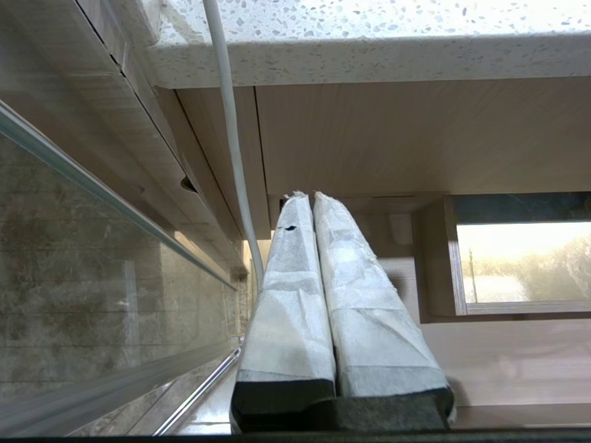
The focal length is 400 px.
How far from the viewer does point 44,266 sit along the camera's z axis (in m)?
0.22

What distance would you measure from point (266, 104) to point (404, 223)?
0.51m

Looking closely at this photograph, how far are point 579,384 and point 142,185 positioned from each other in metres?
0.82

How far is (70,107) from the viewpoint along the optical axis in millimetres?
204

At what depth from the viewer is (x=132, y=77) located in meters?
0.21

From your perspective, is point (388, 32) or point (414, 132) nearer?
point (388, 32)

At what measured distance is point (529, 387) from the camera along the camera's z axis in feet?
2.36

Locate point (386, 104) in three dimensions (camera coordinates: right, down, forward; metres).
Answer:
(0.069, -0.090, 0.310)

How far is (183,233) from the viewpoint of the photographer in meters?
0.44

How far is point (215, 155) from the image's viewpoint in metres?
0.39

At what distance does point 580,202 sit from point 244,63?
842 millimetres

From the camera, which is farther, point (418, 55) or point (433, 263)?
point (433, 263)

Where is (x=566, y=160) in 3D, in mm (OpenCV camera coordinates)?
(299, -67, 456)

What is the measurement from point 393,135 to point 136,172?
22.3cm

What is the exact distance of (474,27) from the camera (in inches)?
8.78

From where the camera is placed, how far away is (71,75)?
18.7cm

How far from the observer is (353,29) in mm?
219

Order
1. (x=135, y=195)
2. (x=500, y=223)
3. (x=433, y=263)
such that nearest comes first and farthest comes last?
(x=135, y=195), (x=433, y=263), (x=500, y=223)

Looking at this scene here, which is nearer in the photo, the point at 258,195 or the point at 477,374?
the point at 258,195

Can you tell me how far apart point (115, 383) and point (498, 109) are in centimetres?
36.0

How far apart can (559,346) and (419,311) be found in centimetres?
26.1

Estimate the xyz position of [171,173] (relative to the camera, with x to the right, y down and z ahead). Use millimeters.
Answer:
(-100, -38, 313)

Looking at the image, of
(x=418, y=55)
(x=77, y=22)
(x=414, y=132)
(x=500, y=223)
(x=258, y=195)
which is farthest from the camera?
(x=500, y=223)
